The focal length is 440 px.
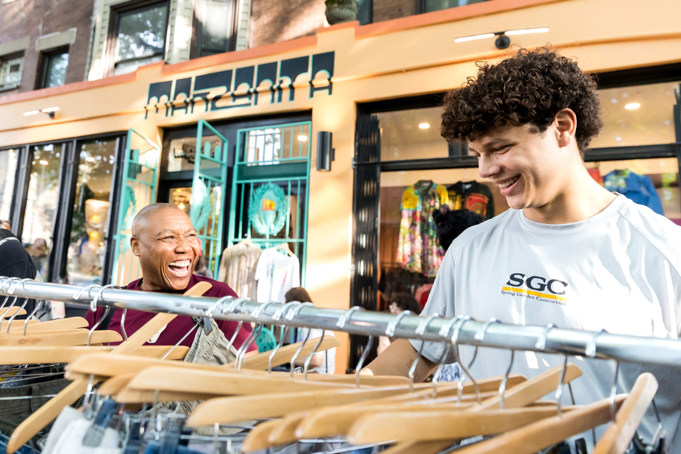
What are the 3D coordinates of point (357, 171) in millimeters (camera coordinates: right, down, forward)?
(178, -571, 4496)

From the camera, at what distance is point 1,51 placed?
8688 millimetres

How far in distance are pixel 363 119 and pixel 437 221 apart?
2080 millimetres

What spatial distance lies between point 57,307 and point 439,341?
428cm

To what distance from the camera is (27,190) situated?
6.80 meters

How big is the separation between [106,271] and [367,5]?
4.79 meters

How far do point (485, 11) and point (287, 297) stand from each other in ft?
10.4

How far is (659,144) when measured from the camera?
3.54 m

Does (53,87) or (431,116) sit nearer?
(431,116)

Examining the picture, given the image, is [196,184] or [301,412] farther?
[196,184]

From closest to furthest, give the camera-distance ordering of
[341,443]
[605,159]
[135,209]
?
[341,443] < [605,159] < [135,209]

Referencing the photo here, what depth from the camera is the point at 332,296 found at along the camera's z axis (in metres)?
4.38

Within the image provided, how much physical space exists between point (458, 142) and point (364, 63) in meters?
3.58

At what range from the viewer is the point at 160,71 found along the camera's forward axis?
18.7 ft

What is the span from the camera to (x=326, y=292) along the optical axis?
441 cm

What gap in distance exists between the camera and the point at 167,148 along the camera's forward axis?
18.9 feet

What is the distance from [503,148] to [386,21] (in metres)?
3.81

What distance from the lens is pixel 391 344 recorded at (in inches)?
46.9

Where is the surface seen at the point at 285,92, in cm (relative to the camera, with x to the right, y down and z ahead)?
(-62, -153, 498)

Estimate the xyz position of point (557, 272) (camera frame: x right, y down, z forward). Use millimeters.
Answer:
(568, 119, 1147)

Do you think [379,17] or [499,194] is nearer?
[499,194]

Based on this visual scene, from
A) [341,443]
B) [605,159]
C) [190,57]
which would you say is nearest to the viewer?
[341,443]

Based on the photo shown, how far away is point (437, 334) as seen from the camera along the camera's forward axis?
700mm
